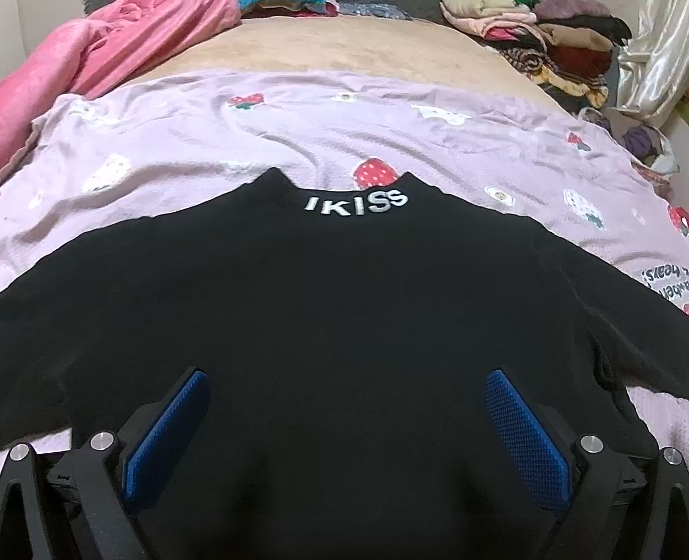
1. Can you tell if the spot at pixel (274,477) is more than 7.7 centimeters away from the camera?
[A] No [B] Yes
B
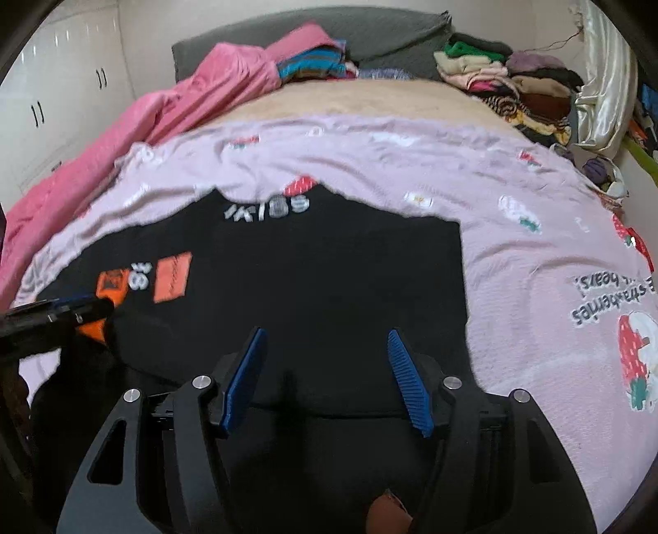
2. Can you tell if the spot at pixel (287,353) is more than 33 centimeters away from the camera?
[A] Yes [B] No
B
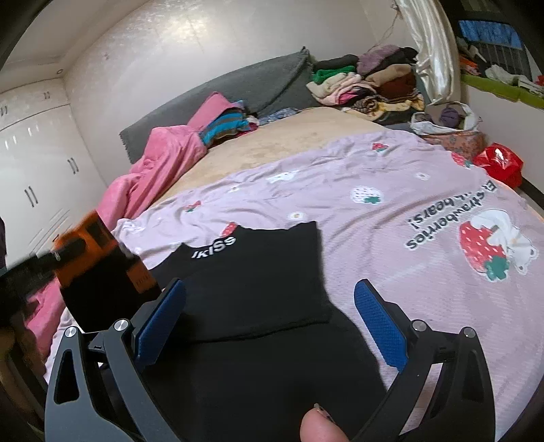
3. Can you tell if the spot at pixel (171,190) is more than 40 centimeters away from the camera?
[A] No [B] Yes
B
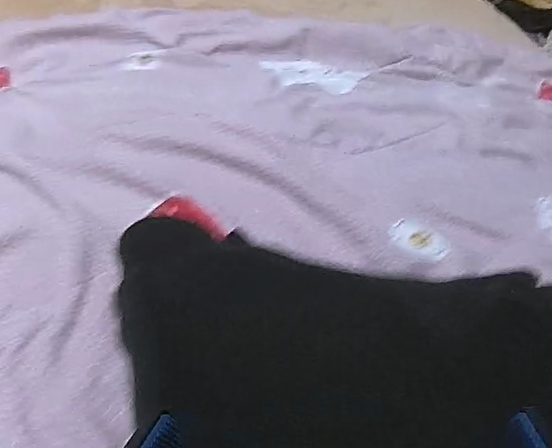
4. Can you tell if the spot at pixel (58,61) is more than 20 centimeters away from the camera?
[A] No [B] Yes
B
